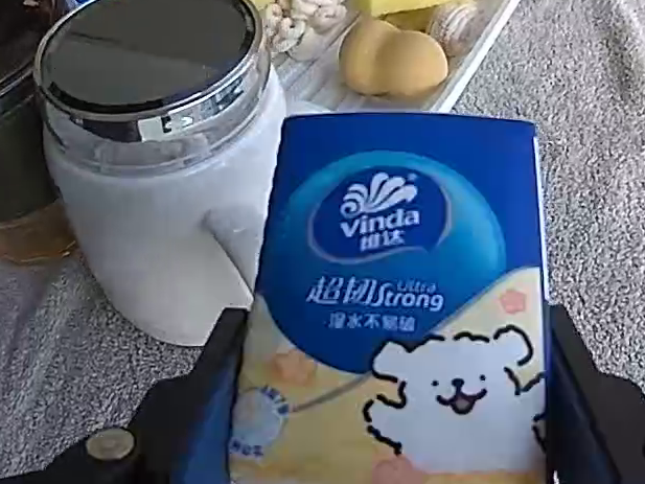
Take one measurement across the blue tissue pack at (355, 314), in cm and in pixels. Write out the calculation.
True size ≈ 5.0 cm
Edge pixels: (250, 314), (547, 314)
Apparent size = 547 − 250 = 297 px
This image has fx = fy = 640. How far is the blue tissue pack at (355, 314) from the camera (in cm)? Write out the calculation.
Depth = focal length × true size ÷ apparent size = 640 × 5.0 ÷ 297 = 10.8 cm
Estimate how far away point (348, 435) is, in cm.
9.1
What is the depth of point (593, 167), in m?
0.324
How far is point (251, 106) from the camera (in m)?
0.188
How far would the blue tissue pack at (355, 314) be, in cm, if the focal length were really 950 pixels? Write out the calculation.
Depth = focal length × true size ÷ apparent size = 950 × 5.0 ÷ 297 = 16.0 cm
